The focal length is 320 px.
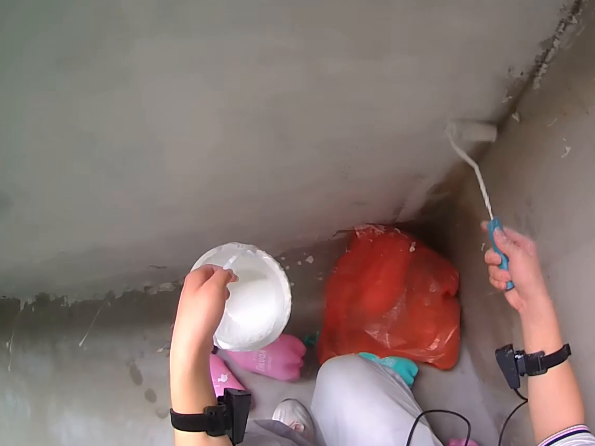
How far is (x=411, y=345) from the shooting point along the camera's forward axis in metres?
0.764

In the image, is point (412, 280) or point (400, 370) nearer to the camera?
point (400, 370)

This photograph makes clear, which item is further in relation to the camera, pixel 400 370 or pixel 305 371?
pixel 305 371

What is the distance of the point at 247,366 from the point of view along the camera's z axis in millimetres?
779

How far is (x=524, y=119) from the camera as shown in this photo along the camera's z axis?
1.430ft

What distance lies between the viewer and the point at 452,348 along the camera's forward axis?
74.3 centimetres

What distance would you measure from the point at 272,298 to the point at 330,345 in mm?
265

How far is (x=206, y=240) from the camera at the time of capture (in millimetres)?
816

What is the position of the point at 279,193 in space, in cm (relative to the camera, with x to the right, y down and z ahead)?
(-3.7, -6.0, 64.6)

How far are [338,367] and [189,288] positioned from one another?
36.8cm

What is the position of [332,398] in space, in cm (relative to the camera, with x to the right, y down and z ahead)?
(4.8, 33.1, 53.9)

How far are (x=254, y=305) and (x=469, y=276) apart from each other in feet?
1.837

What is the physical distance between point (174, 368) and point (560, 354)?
49.0 centimetres

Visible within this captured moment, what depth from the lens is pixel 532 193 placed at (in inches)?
18.19

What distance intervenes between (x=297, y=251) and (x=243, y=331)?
0.394 metres

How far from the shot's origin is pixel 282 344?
783mm

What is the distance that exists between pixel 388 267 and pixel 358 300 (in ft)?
0.398

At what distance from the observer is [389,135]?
1.651 feet

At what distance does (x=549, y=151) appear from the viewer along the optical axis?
393 mm

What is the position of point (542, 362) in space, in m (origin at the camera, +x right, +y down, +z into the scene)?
(0.319, 0.204, 0.313)
